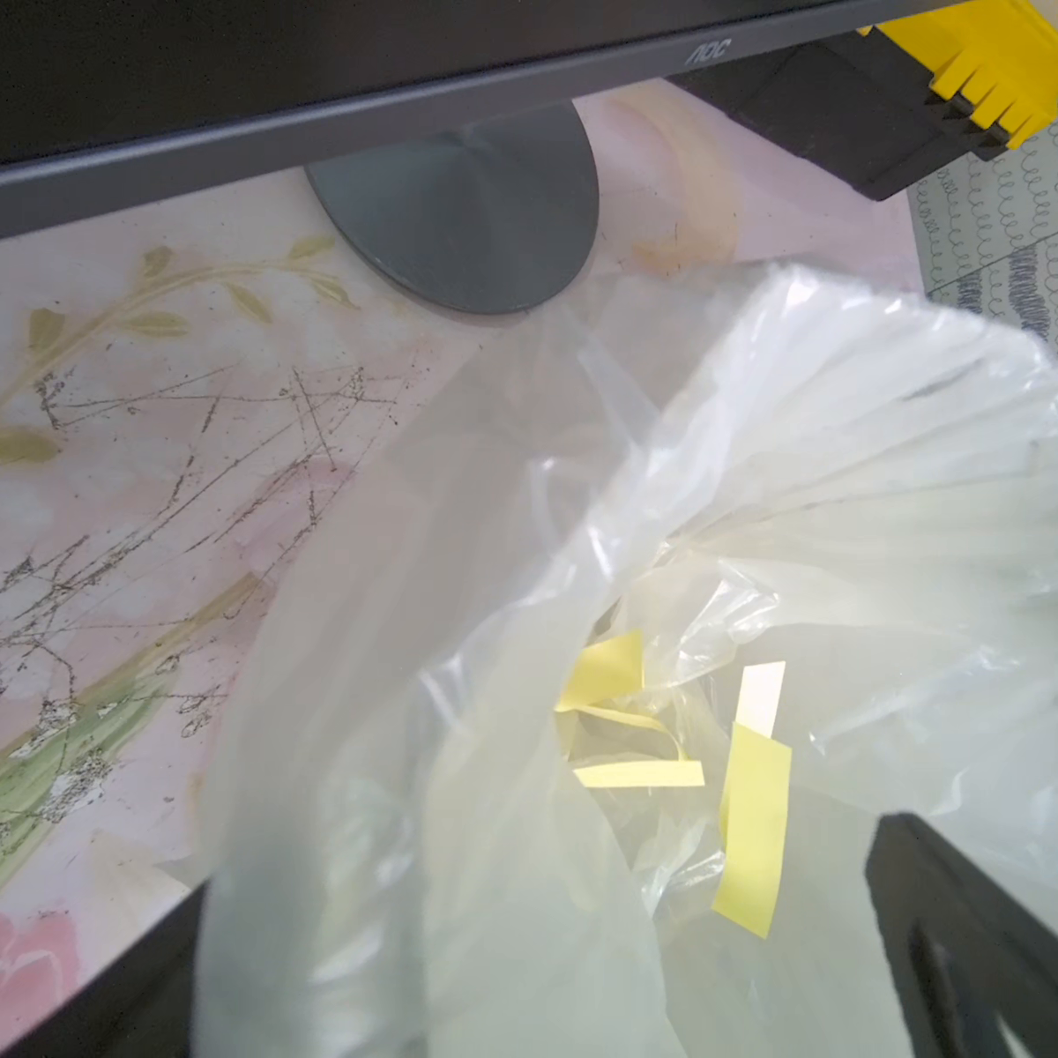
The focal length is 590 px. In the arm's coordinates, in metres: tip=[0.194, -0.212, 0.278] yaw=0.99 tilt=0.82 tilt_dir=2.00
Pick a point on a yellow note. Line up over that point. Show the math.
Yellow note: at (758, 765)
Where the gripper would land: (356, 708)
Error right in the image: about 0.131 m
Error up in the image: about -0.015 m
Image right, in the arm's axes = (cos(yaw), sin(yaw)) = (cos(0.99), sin(0.99)) = (0.549, 0.836)
Image up, in the arm's axes = (-sin(yaw), cos(yaw)) = (-0.836, 0.549)
Move = error right * image right + error up * image up = 0.131 * (0.549, 0.836) + (-0.015) * (-0.836, 0.549) = (0.084, 0.101) m
New position = tip + move = (0.194, -0.212) + (0.084, 0.101) = (0.278, -0.111) m
Distance to move = sqrt(0.084^2 + 0.101^2) = 0.131 m
Lined up before moving (within 0.02 m)? 0.131 >= 0.02, so no
